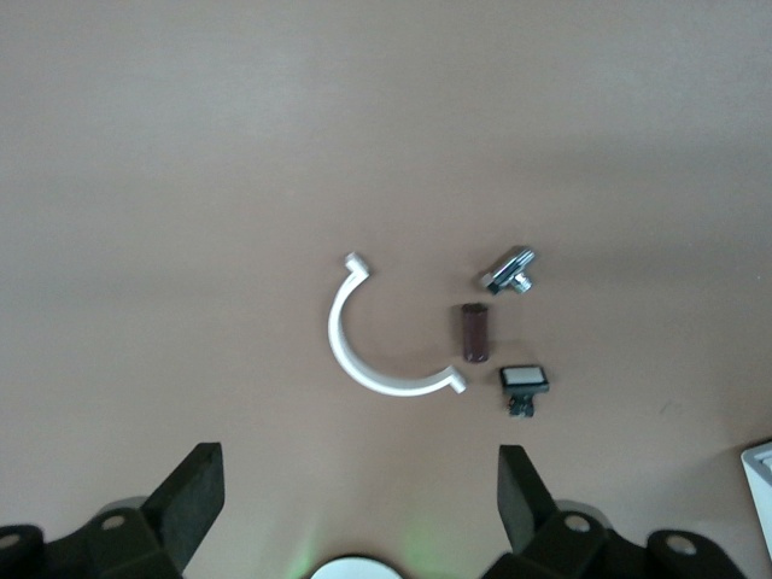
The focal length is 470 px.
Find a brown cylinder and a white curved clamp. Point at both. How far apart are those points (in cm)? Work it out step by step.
Brown cylinder: at (473, 313), depth ~ 49.7 cm
White curved clamp: at (384, 385), depth ~ 54.1 cm
Difference across the image ~ 12.8 cm
Depth difference = 54.1 - 49.7 = 4.4 cm
Straight-line distance = sqrt(difference across the image**2 + depth difference**2) = sqrt(12.8**2 + 4.4**2) = 13.5 cm
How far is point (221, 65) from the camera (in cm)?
44.8
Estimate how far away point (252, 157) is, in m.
0.477
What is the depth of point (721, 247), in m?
0.482
